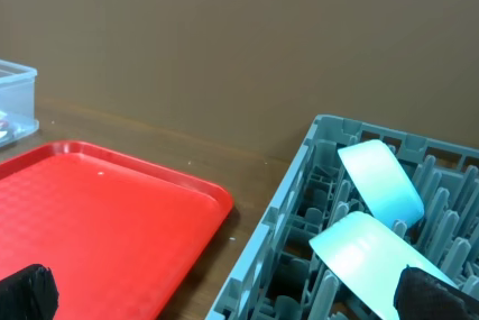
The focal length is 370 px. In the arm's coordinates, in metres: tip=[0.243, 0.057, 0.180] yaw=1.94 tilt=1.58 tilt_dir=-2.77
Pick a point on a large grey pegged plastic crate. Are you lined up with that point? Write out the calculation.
Large grey pegged plastic crate: pixel (284, 301)
Where the gripper would land if lowered vertically: below the image
Offset right in the image ≈ 0.074 m
Offset up in the image ≈ 0.161 m
Image right, in the arm's axes = (cos(yaw), sin(yaw)) = (cos(1.94), sin(1.94)) = (-0.361, 0.933)
Image up, in the arm's axes = (-sin(yaw), cos(yaw)) = (-0.933, -0.361)
Move = offset right · image right + offset up · image up = 0.074 · (-0.361, 0.933) + 0.161 · (-0.933, -0.361) = (-0.177, 0.011) m
Goal = tip + move = (0.243, 0.057) + (-0.177, 0.011) = (0.066, 0.068) m
Length of the move = √((-0.177)² + 0.011²) = 0.177 m
Lined up (within 0.02 m)? 0.177 ≥ 0.02, so no
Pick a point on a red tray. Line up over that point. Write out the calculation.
Red tray: pixel (79, 209)
Where the gripper would land if lowered vertically: below the image
Offset right in the image ≈ -0.149 m
Offset up in the image ≈ 0.288 m
Image right, in the arm's axes = (cos(yaw), sin(yaw)) = (cos(1.94), sin(1.94)) = (-0.361, 0.933)
Image up, in the arm's axes = (-sin(yaw), cos(yaw)) = (-0.933, -0.361)
Move = offset right · image right + offset up · image up = -0.149 · (-0.361, 0.933) + 0.288 · (-0.933, -0.361) = (-0.215, -0.243) m
Goal = tip + move = (0.243, 0.057) + (-0.215, -0.243) = (0.028, -0.186) m
Length of the move = √((-0.215)² + (-0.243)²) = 0.324 m
Lined up before the move (within 0.02 m)? 0.324 ≥ 0.02, so no
